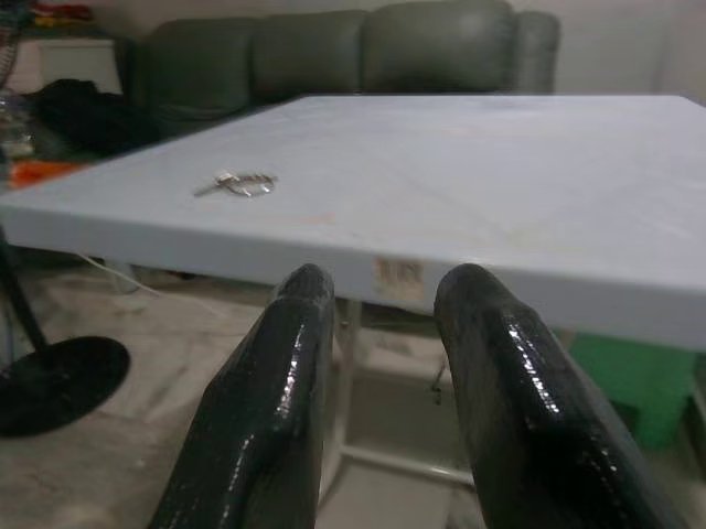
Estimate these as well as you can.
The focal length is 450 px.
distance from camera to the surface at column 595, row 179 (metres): 0.395
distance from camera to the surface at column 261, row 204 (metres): 0.365
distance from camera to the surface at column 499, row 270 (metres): 0.252
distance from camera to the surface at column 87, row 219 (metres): 0.350
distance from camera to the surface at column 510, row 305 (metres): 0.076
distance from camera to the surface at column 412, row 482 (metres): 0.909
